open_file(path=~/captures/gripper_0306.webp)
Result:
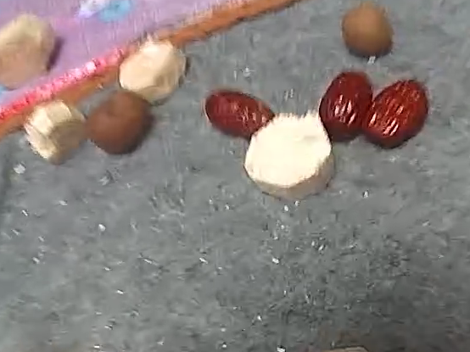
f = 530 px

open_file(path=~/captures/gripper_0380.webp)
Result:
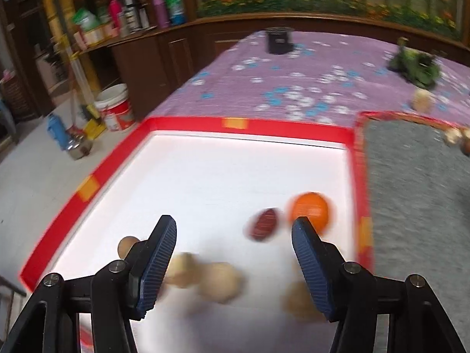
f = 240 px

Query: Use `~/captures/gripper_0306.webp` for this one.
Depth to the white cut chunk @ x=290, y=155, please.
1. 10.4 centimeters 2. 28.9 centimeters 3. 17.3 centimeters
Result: 3
